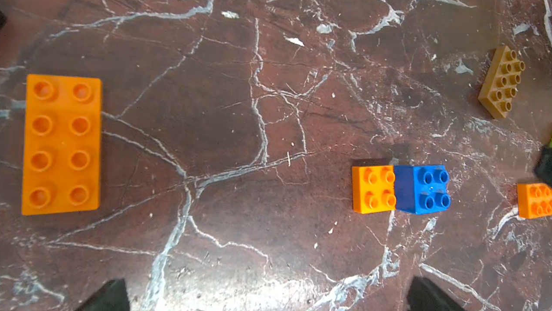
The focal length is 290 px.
**If a vertical line swept across the image from left to right, which would it hit last: the orange oblong brick at x=541, y=201 or the small blue lego brick at x=422, y=196? Answer in JSON.**
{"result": "the orange oblong brick"}

**In this photo, which edge of the small blue lego brick at x=422, y=196 faces toward the orange oblong brick at x=541, y=201: left or right? Answer in JSON.**
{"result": "right"}

